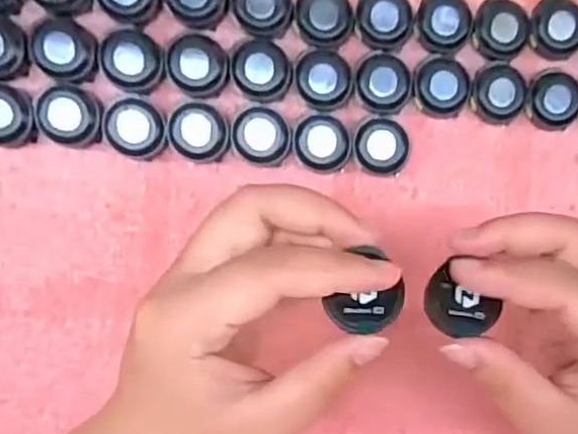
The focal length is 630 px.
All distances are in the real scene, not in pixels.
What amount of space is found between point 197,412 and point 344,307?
0.060m

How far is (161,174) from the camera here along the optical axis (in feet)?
1.141

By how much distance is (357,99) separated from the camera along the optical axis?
33.4 cm

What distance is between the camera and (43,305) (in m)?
0.350

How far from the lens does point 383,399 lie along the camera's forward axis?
0.334m

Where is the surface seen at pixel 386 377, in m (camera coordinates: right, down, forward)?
(0.053, 0.088, 0.335)

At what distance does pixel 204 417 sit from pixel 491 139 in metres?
0.211

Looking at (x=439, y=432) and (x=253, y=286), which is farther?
(x=439, y=432)

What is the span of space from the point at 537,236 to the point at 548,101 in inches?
4.83

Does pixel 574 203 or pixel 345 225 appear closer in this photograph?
pixel 345 225

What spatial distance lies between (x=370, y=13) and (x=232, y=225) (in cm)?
15.6

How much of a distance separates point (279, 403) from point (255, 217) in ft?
0.215

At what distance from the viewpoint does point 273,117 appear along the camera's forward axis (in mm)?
331

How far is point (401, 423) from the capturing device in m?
0.331

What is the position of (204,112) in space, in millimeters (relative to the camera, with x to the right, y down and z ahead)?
(-38, -49, 331)

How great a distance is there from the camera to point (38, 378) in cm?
34.8

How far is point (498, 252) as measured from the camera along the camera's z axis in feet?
0.761

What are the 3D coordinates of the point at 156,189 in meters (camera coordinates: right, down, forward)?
(-0.065, -0.012, 0.348)

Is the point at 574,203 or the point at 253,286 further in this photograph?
the point at 574,203

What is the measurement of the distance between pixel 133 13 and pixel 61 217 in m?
0.106

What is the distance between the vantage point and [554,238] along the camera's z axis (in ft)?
0.735
